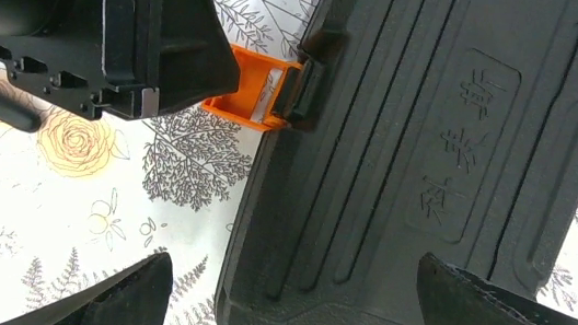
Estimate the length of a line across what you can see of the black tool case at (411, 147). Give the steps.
Real size ≈ 13.2 cm
Opposite edges: (289, 100), (574, 212)
Size in the image = √((574 - 289)² + (212 - 100)²) = 306 px
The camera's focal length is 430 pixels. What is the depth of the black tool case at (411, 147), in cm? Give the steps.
Distance = focal length × real size / size in the image = 430 × 13.2 / 306 = 18.5 cm
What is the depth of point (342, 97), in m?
0.164
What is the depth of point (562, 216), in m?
0.183
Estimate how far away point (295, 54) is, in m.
0.232
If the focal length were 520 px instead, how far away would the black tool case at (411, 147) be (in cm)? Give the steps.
Distance = focal length × real size / size in the image = 520 × 13.2 / 306 = 22.4 cm
